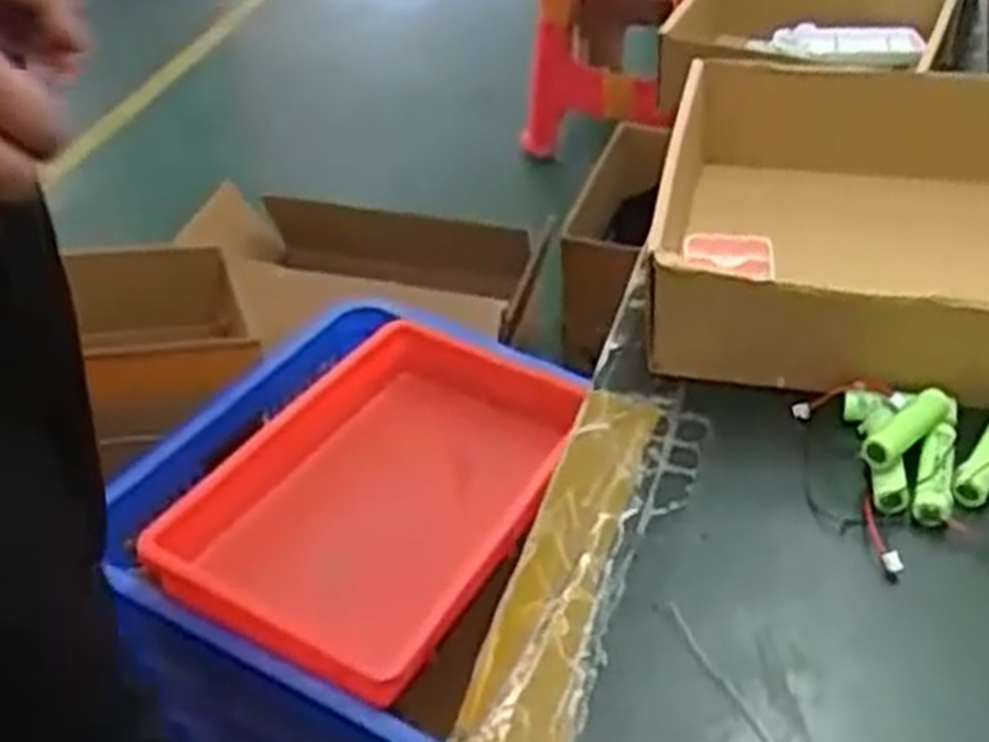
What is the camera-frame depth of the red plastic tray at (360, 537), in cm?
101.7
